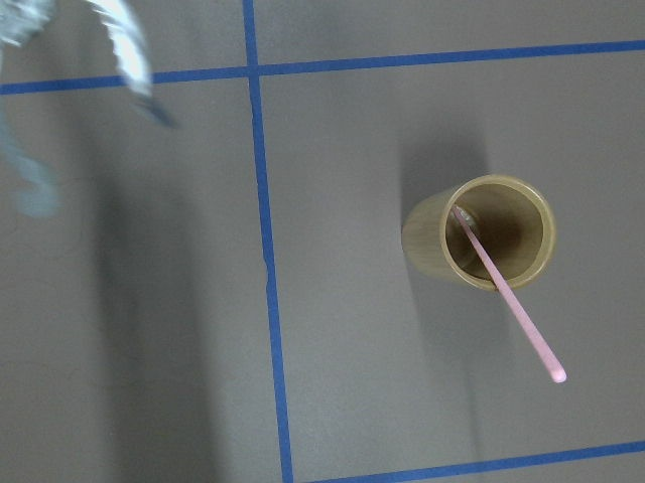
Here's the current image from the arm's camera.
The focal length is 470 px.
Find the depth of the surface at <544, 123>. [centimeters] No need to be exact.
45 centimeters

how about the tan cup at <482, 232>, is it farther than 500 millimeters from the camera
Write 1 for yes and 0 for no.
0

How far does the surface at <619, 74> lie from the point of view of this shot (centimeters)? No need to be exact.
46 centimeters

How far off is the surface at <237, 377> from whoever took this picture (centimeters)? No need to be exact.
43 centimeters

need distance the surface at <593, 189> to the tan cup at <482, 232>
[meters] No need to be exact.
0.13 meters

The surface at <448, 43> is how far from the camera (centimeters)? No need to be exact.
45 centimeters

